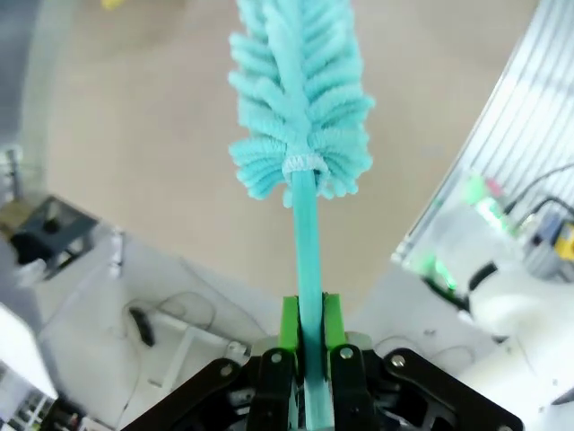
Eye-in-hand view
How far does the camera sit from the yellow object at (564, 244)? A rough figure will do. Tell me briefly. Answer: The yellow object at (564, 244) has a depth from the camera of 0.51m.
